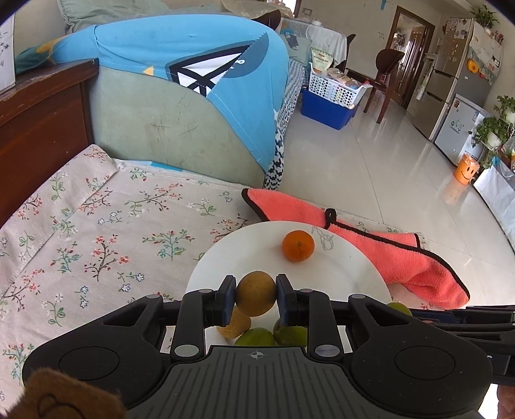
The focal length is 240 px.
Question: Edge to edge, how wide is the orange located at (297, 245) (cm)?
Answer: Around 3.4 cm across.

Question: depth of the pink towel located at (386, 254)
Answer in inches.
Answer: Looks like 9.7 in.

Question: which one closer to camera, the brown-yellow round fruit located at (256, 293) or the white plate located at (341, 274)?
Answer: Should be the brown-yellow round fruit.

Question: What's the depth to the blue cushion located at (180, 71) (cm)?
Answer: The depth is 25.6 cm.

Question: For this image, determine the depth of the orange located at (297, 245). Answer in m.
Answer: I'd estimate 0.236 m.

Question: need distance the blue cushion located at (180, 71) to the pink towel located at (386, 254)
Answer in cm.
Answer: It's about 34.1 cm.

